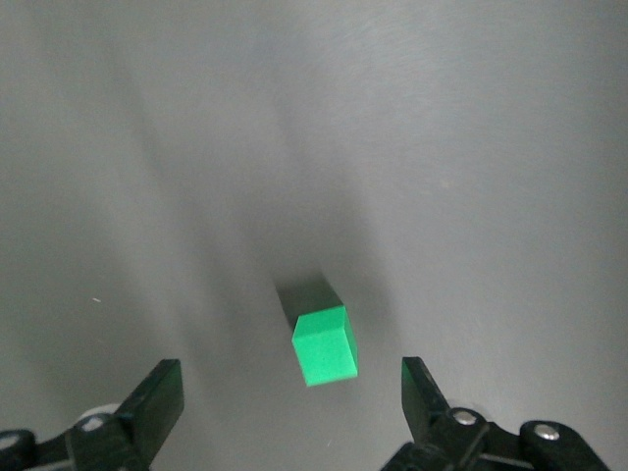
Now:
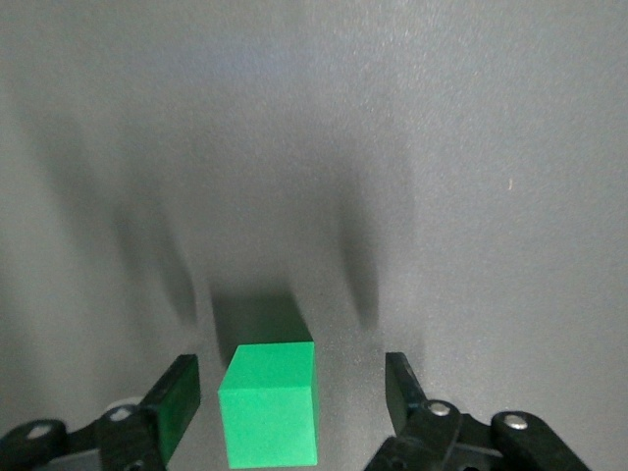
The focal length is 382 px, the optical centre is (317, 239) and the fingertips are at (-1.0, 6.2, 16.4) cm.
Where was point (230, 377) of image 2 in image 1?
[296, 332]
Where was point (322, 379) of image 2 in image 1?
[355, 327]
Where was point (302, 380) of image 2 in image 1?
[339, 325]
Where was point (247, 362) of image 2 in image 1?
[305, 323]
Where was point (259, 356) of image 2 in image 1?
[312, 319]
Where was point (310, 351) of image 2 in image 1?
[342, 310]
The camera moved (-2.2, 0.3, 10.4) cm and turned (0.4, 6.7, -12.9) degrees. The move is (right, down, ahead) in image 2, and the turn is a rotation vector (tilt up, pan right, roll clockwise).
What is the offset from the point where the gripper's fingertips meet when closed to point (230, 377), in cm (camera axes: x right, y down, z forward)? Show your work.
Match in image 1: (296, 332)
Lens distortion: small
Without the rotation = (296, 332) rotated by (-0.4, -6.7, 12.9) degrees = (230, 324)
Disparity in y = 324 - 377 = -53 px
Pixels from centre = 324 - 239 = 85 px
Depth = (focal length * move down - pixels from centre * move ahead) / disparity = (382 * 0.3 - 85 * 10.4) / (-53) = (114.6 - 884) / (-53) = -769.4 / (-53) = 14.5 cm
Right of the camera = (x - centre x) * depth / focal length = (230 - 317) * 14.5 / 382 = -3.3 cm
Down from the camera = (y - centre y) * depth / focal length = (377 - 239) * 14.5 / 382 = 5.2 cm
From the fingertips = (right, down, depth) - fingertips = (-3.3, 5.2, 14.5) - (-1.0, 6.2, 16.4) = (-2.3, -1.0, -1.9) cm
Between the fingers? maybe
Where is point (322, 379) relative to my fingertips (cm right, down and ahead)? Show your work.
Match in image 1: (355, 327)
Lens distortion: small
Without the rotation = (355, 327) rotated by (-0.4, -6.7, 12.9) degrees = (290, 331)
Disparity in y = 331 - 379 = -48 px
Pixels from centre = 331 - 239 = 92 px
Depth = (focal length * move down - pixels from centre * move ahead) / disparity = (382 * 0.3 - 92 * 10.4) / (-48) = (114.6 - 956.8) / (-48) = -842.2 / (-48) = 17.5 cm
Right of the camera = (x - centre x) * depth / focal length = (322 - 317) * 17.5 / 382 = 0.2 cm
Down from the camera = (y - centre y) * depth / focal length = (379 - 239) * 17.5 / 382 = 6.4 cm
From the fingertips = (right, down, depth) - fingertips = (0.2, 6.4, 17.5) - (-1.0, 6.2, 16.4) = (1.2, 0.2, 1.1) cm
Between the fingers? maybe
